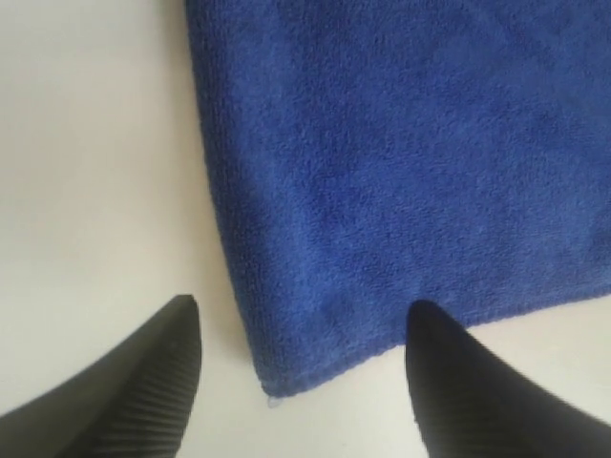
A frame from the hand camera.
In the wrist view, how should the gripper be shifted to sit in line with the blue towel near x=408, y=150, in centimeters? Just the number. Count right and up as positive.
(+3.9, +3.2)
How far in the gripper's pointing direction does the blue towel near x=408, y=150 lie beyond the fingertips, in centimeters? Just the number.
6.7
